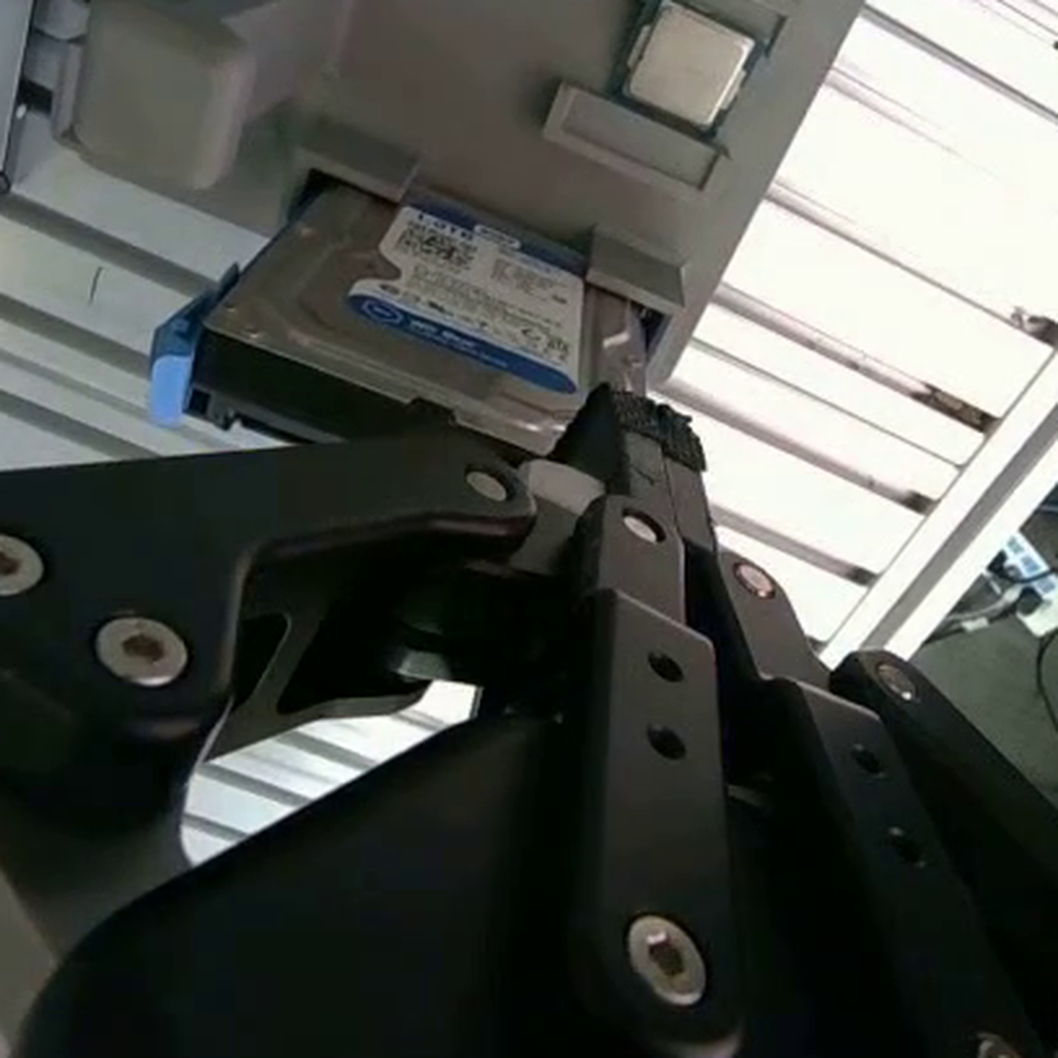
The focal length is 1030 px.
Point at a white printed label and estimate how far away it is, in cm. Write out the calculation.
Position in the image: (483, 296)
Edge pixels: (384, 255), (583, 332)
Apparent size = sqrt((583 - 384)^2 + (332 - 255)^2) = 213 px
Physical size ≈ 5.8 cm
Depth = focal length * physical size / apparent size = 1030 * 5.8 / 213 = 28.0 cm
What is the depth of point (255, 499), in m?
0.09
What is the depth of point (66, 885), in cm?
6.6
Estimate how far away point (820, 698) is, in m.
0.10
